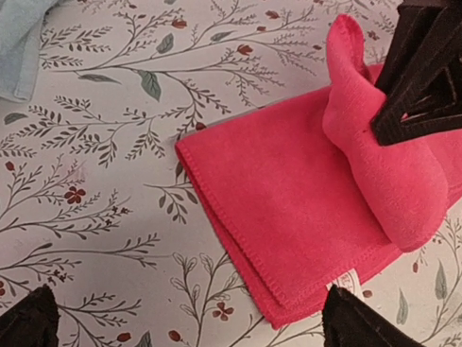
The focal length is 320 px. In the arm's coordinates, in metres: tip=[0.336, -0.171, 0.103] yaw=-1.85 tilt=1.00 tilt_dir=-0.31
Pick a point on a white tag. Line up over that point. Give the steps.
White tag: at (350, 276)
Spot straight below the gripper: (184, 318)
Gap right in the picture ≈ 0.112 m
Gap up in the picture ≈ 0.020 m
Picture right, in the arm's axes = (cos(yaw), sin(yaw)) = (cos(-1.85), sin(-1.85)) = (-0.276, -0.961)
Picture up, in the arm's axes = (-sin(yaw), cos(yaw)) = (0.961, -0.276)
Move = gap right × picture right + gap up × picture up = 0.112 × (-0.276, -0.961) + 0.020 × (0.961, -0.276) = (-0.012, -0.113) m
Goal = tip + move = (0.336, -0.171) + (-0.012, -0.113) = (0.324, -0.284) m
Distance to move = √((-0.012)² + (-0.113)²) = 0.114 m
Lined up before moving (within 0.02 m)? 0.114 ≥ 0.02, so no
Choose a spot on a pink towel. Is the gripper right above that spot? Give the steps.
Pink towel: at (309, 202)
Spot straight below the gripper: (184, 318)
Gap right in the picture ≈ 0.087 m
Gap up in the picture ≈ 0.074 m
Picture right, in the arm's axes = (cos(yaw), sin(yaw)) = (cos(-1.85), sin(-1.85)) = (-0.276, -0.961)
Picture up, in the arm's axes = (-sin(yaw), cos(yaw)) = (0.961, -0.276)
Move = gap right × picture right + gap up × picture up = 0.087 × (-0.276, -0.961) + 0.074 × (0.961, -0.276) = (0.047, -0.104) m
Goal = tip + move = (0.336, -0.171) + (0.047, -0.104) = (0.383, -0.275) m
Distance to move = √(0.047² + (-0.104)²) = 0.114 m
Lined up (within 0.02 m)? 0.114 ≥ 0.02, so no
